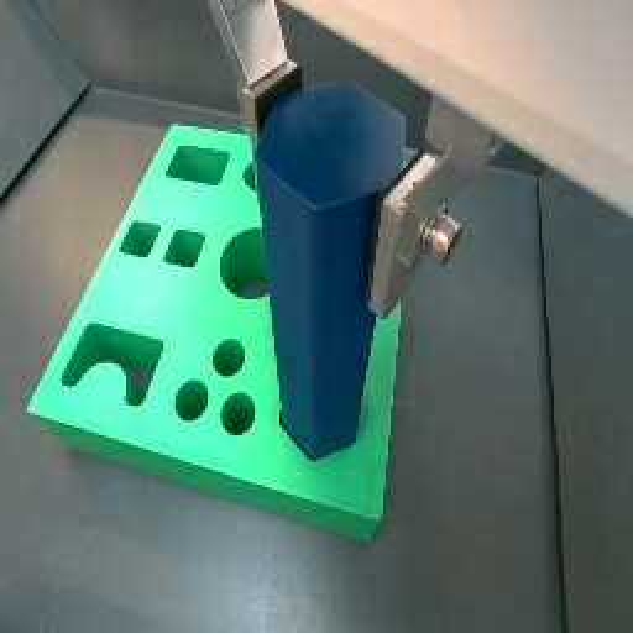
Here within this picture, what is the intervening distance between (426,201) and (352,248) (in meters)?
0.027

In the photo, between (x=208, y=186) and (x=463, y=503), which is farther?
(x=208, y=186)

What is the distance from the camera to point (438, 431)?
11.17 inches

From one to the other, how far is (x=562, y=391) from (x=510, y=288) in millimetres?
82

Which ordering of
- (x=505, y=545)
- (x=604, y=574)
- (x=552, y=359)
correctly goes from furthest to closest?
(x=552, y=359) > (x=505, y=545) > (x=604, y=574)

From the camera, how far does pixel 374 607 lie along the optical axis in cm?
23.7

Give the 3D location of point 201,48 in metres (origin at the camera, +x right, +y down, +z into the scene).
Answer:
(-0.116, -0.216, 0.411)

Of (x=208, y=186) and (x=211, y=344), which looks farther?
(x=208, y=186)

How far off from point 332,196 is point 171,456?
17.0 centimetres

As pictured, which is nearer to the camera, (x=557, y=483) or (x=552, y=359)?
(x=557, y=483)

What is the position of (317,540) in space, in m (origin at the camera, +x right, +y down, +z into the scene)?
(0.005, 0.111, 0.254)

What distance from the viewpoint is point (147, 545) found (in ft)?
0.834

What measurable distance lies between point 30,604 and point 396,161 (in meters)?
0.292

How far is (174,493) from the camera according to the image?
0.881ft

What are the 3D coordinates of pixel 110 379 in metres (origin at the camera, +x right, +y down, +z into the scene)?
(-0.131, 0.031, 0.251)

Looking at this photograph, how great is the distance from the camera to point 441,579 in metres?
0.243

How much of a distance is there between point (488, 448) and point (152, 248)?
10.87 inches

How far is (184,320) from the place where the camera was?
27.0 cm

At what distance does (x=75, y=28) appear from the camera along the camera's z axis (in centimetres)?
44.1

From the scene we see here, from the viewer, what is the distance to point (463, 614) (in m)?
0.234

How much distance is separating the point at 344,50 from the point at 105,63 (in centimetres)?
29.3

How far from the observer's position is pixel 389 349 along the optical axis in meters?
0.257

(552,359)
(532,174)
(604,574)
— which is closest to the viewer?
(604,574)
